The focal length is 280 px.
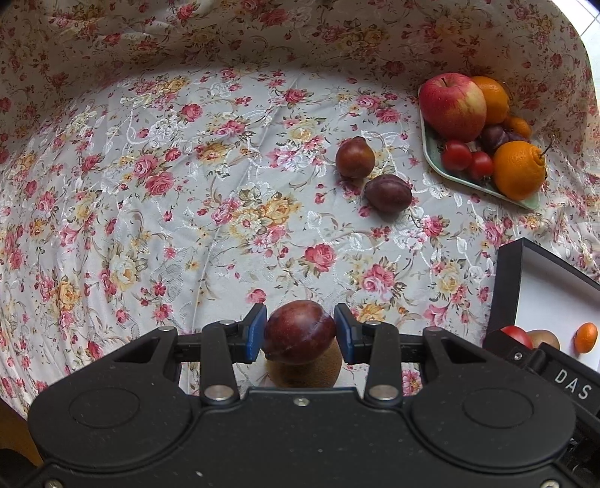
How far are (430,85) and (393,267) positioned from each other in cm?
19.1

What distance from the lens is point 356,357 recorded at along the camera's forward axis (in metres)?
0.099

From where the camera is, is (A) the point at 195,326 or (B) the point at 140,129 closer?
(A) the point at 195,326

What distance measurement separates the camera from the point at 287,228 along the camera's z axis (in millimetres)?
234

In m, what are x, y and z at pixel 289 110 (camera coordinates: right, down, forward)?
(-0.014, -0.139, 0.267)

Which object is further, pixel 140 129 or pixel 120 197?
pixel 140 129

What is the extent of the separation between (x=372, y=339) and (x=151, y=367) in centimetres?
7.8

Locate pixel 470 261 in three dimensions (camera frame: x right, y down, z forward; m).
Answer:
(0.165, 0.016, 0.241)

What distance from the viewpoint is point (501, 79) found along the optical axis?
249 mm

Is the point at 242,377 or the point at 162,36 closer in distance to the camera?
the point at 242,377

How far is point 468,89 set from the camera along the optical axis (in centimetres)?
20.8

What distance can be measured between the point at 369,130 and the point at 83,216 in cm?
31.0

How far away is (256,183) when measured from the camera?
0.242 metres

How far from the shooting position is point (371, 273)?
9.05 inches

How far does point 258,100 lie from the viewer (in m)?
0.267

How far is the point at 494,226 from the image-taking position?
25.5 centimetres
